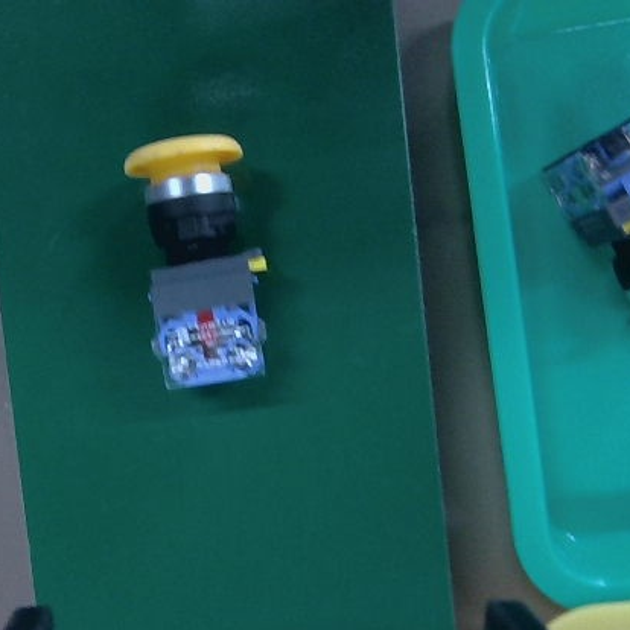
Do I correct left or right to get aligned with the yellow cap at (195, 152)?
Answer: Left.
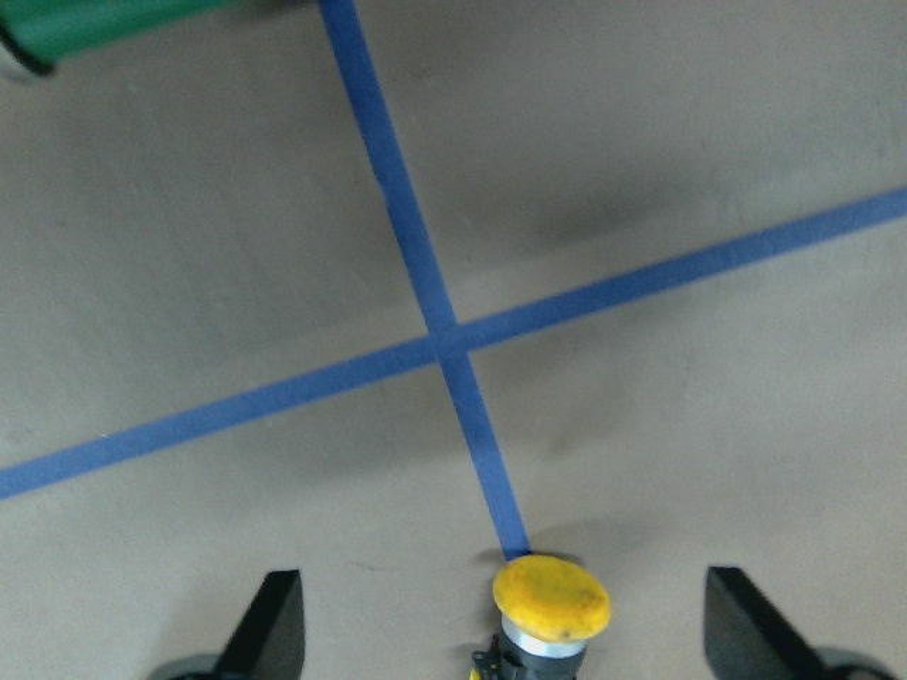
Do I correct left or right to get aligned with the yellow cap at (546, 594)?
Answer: Right.
